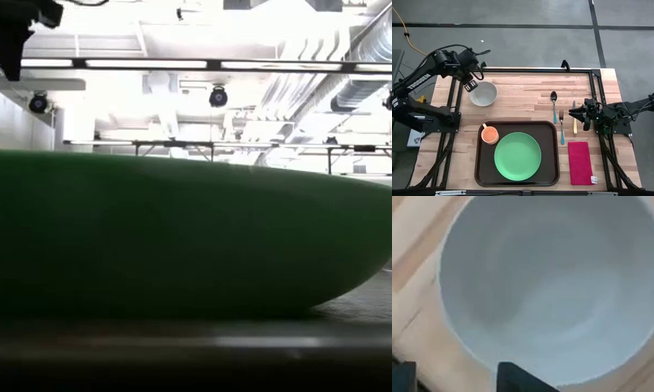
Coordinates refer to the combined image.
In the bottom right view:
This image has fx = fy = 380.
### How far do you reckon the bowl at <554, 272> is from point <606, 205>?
0.073 m.

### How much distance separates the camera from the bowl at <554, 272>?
0.372 m.

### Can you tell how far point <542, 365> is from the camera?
0.324 m.

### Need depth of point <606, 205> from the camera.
0.332 m.

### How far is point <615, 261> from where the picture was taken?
0.369 m.

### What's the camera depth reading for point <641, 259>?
0.335 m.

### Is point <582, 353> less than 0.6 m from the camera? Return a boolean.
True

